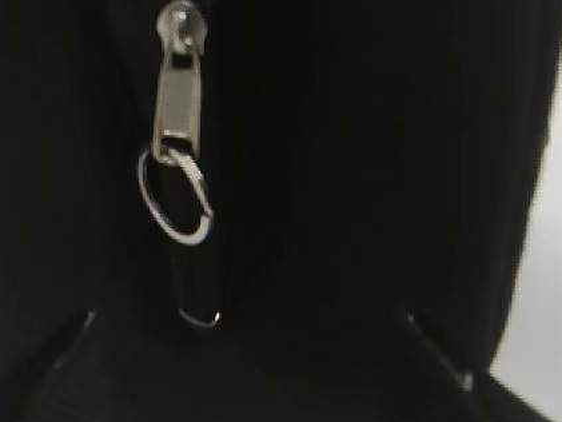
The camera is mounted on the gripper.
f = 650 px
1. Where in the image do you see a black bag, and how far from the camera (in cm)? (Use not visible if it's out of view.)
(367,122), 12.9 cm
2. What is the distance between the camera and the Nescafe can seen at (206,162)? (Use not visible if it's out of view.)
not visible
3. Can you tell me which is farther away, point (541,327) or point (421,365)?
Point (541,327).
